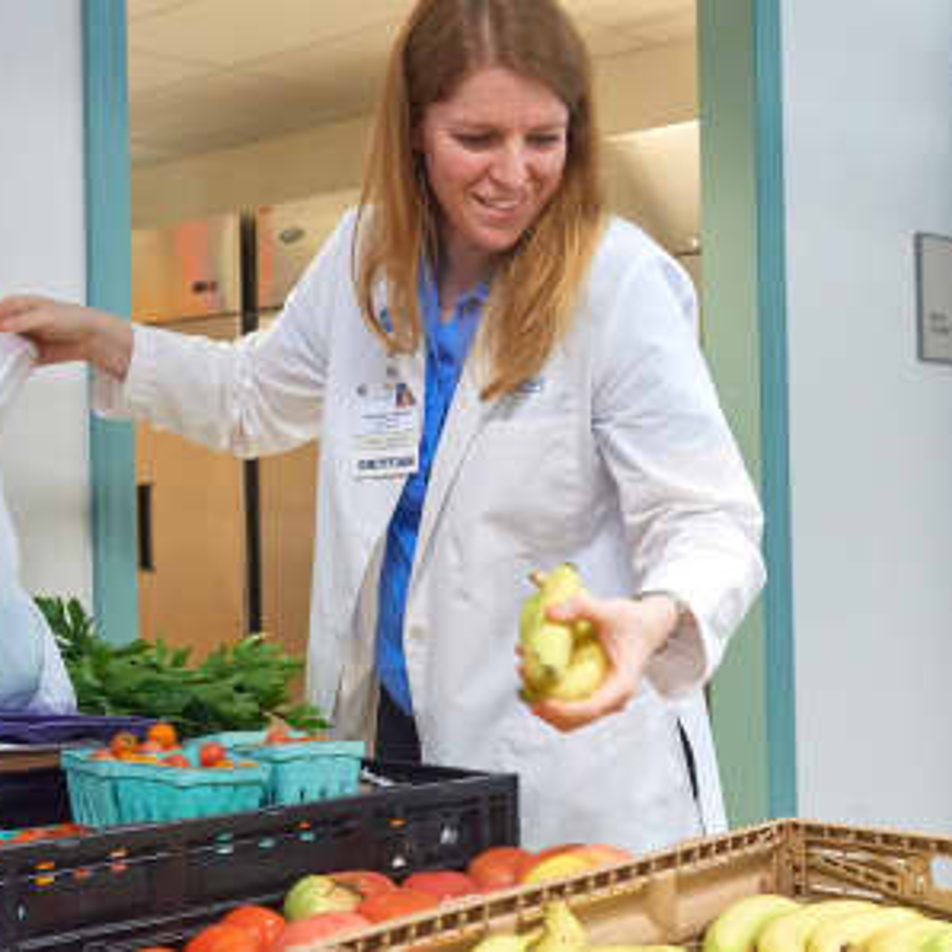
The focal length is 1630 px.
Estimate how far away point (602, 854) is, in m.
1.277
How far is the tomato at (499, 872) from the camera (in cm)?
130.0
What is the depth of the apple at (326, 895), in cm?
122.8
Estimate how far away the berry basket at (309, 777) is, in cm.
134.3
